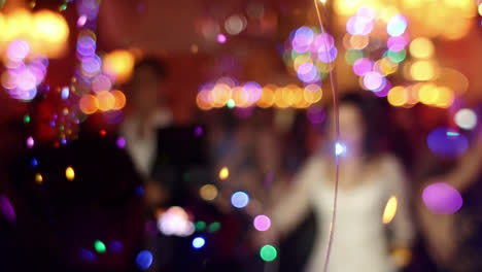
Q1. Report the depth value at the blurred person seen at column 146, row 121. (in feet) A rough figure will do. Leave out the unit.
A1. 16

